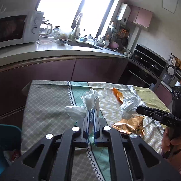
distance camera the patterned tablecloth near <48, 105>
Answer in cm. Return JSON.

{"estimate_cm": 24.0}

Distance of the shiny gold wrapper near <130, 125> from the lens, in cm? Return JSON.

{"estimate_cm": 24.3}

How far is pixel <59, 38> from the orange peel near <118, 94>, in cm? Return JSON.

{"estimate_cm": 94.3}

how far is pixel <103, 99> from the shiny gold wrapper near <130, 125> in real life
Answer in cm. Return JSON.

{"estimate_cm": 15.8}

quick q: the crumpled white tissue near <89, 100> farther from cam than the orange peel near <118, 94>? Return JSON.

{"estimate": false}

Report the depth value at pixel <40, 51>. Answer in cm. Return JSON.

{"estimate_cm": 36.9}

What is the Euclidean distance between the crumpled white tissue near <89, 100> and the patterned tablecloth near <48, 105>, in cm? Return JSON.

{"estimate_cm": 17.1}

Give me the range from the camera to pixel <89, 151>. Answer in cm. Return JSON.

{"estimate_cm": 17.4}

